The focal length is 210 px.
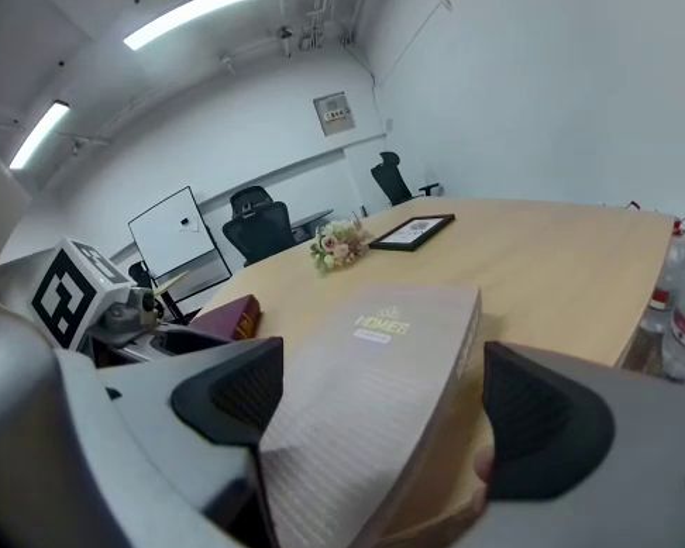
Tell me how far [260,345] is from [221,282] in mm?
3305

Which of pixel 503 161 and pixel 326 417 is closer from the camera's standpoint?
pixel 326 417

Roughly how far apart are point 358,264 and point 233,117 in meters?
3.05

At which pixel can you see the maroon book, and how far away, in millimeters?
[221,314], 401 millimeters

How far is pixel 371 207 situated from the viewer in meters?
2.94

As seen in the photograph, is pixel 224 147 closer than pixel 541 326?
No

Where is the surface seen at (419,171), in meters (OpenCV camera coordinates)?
(0.934, -1.271, 2.307)

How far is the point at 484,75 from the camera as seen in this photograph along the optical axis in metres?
0.83

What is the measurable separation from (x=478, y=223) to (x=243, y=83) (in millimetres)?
3350

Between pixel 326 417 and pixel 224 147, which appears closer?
pixel 326 417

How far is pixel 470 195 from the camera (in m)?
1.66

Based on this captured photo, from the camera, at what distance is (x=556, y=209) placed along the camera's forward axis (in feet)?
1.00

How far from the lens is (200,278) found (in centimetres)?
294.0

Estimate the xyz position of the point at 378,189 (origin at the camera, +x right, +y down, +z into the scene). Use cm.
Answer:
(49.9, -121.3, 285.2)

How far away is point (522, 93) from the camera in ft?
2.23

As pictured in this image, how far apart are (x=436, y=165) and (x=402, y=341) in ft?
7.62

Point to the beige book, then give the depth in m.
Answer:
(367, 426), 0.126 m

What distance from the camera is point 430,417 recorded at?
0.11 m

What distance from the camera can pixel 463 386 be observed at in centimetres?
15.2
